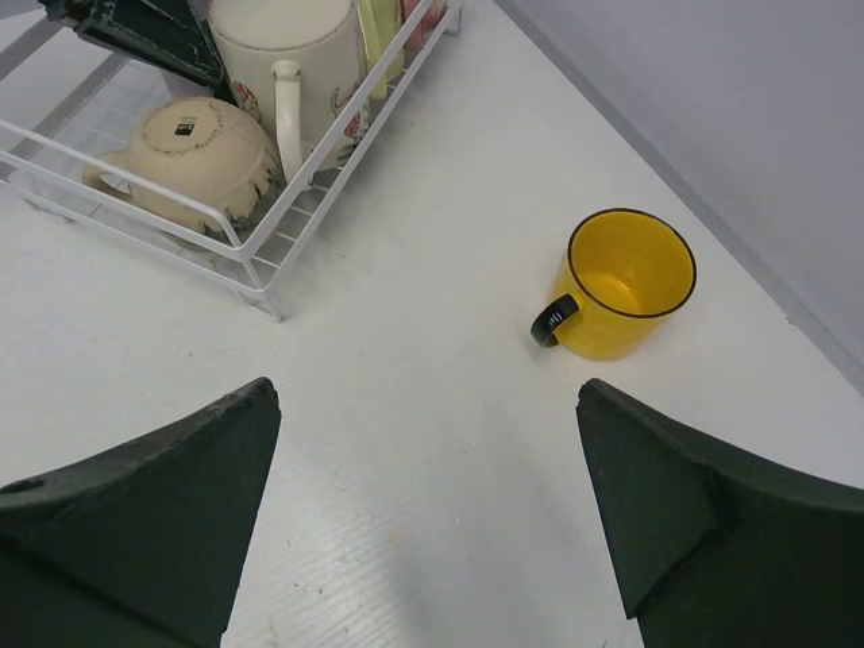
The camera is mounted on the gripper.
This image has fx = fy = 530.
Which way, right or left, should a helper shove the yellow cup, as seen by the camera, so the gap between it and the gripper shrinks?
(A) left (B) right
A
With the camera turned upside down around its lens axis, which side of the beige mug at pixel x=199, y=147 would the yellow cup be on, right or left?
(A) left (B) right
A
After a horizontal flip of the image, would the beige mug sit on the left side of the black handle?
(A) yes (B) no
B
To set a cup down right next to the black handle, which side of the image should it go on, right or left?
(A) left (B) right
B
